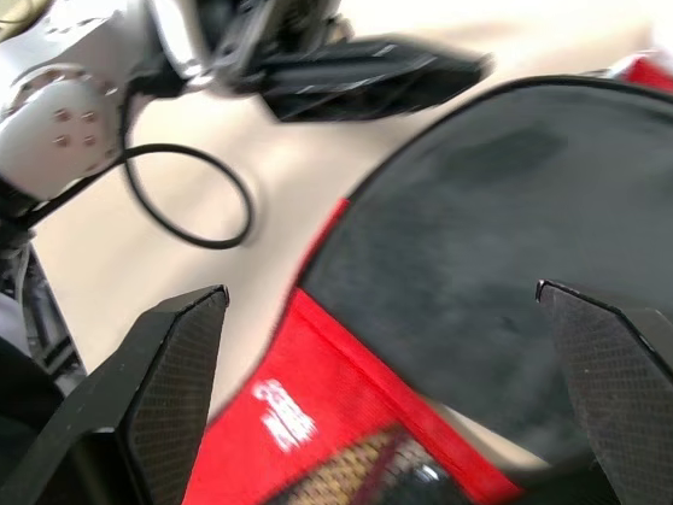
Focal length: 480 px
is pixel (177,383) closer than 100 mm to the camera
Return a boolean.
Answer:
True
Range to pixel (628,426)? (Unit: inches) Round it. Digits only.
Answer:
3
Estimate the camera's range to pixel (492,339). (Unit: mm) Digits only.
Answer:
181
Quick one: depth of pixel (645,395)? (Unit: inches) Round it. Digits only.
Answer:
3
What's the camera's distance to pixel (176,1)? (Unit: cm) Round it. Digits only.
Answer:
17
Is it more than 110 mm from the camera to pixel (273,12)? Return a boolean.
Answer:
True
